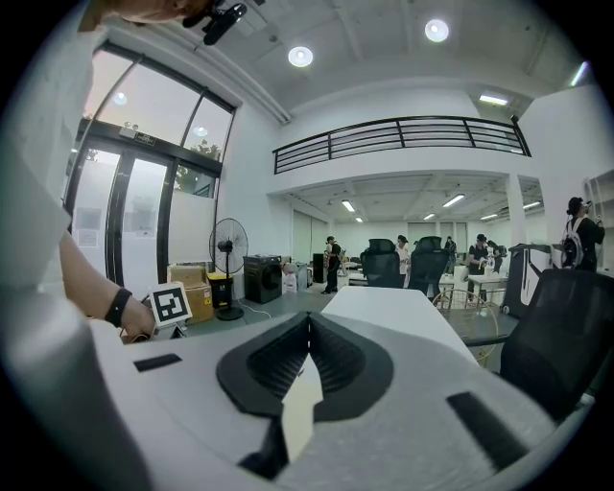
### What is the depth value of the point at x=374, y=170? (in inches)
approx. 92.4 inches

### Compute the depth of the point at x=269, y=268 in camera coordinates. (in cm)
approx. 258.0 centimeters

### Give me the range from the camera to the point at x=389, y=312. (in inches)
approx. 24.9 inches

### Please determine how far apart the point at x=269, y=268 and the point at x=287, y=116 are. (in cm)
approx. 434.1 centimeters

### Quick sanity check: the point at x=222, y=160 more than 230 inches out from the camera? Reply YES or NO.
NO

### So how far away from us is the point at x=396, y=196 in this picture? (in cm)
approx. 369.3 centimeters

